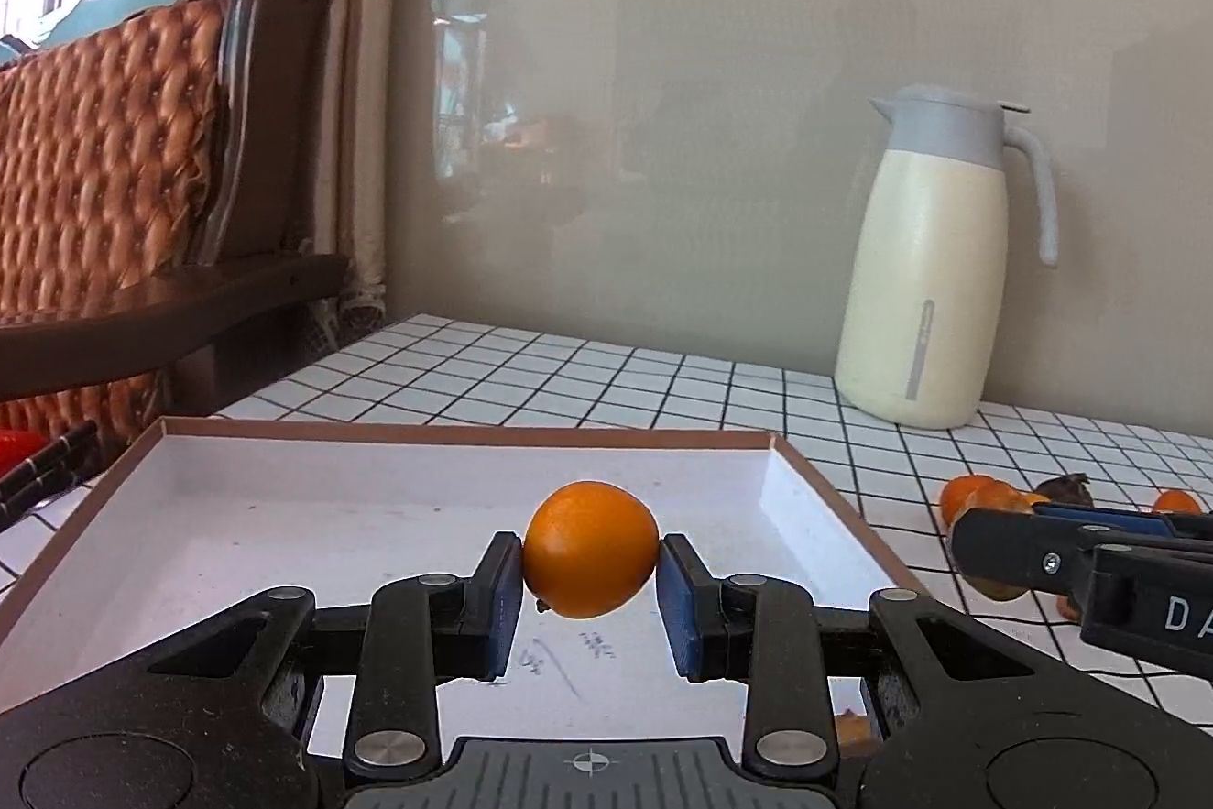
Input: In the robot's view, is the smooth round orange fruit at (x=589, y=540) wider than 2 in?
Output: Nope.
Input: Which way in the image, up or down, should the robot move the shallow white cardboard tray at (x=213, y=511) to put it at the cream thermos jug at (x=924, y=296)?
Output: Up.
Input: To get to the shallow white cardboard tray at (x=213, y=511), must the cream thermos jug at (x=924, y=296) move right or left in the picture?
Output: Left.
